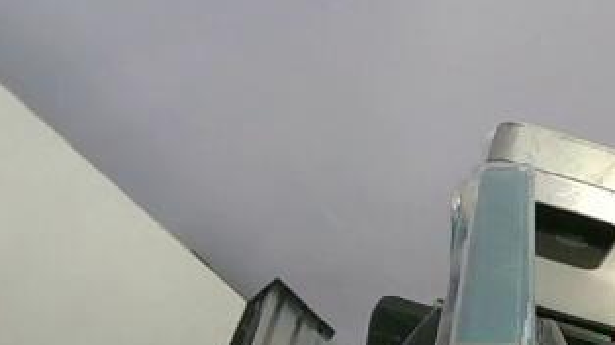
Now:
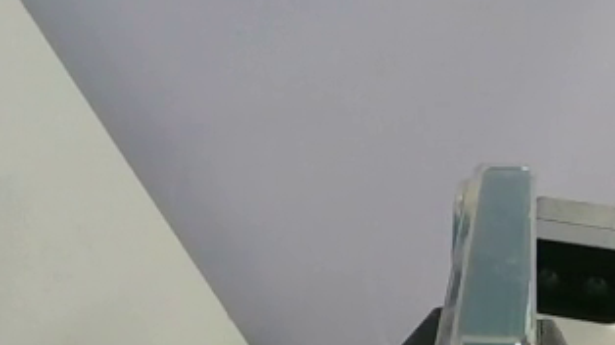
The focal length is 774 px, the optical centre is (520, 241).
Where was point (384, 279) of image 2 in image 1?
[319, 155]
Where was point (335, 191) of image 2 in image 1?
[242, 70]
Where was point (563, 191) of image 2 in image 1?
[492, 26]
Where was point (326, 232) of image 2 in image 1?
[243, 117]
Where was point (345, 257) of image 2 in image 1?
[272, 140]
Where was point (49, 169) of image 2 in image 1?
out of view
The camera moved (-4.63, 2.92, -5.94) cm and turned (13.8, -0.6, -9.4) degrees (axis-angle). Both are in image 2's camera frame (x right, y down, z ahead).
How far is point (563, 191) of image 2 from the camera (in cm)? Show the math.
In image 1: (492, 26)
Lens distortion: small
Corrected for the turn = (492, 26) rotated by (-13.8, 0.6, 9.4) degrees = (520, 216)
Disparity in x = 520 - 563 = -43 px
Pixels from centre = 520 - 520 = 0 px
Depth = (focal length * move right - pixels from centre * move ahead) / disparity = (774 * (-4.63) - 0 * (-5.94)) / (-43) = (-3583.62 - 0) / (-43) = -3583.62 / (-43) = 83.3 cm
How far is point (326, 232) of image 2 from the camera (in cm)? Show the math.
In image 1: (243, 117)
Lens distortion: small
Corrected for the turn = (243, 117) rotated by (-13.8, 0.6, 9.4) degrees = (265, 262)
Disparity in x = 265 - 326 = -61 px
Pixels from centre = 265 - 520 = -255 px
Depth = (focal length * move right - pixels from centre * move ahead) / disparity = (774 * (-4.63) - (-255) * (-5.94)) / (-61) = (-3583.62 - 1514.7) / (-61) = -5098.32 / (-61) = 83.6 cm
